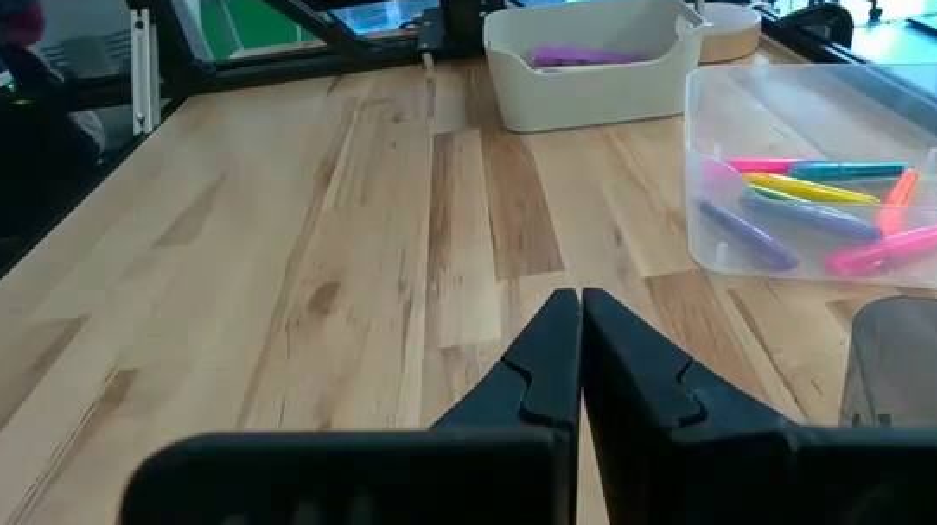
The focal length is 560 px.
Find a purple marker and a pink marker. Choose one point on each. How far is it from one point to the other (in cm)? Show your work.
Purple marker: pixel (771, 256), depth ~ 32.3 cm
Pink marker: pixel (856, 263), depth ~ 31.3 cm
Offset in the image plane ~ 4.4 cm
Depth offset = 32.3 - 31.3 = 1.0 cm
Distance = sqrt(offset in the image plane**2 + depth offset**2) = sqrt(4.4**2 + 1.0**2) = 4.5 cm
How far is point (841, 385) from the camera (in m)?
0.262
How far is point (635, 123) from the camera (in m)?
0.516
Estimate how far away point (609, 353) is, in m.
0.079
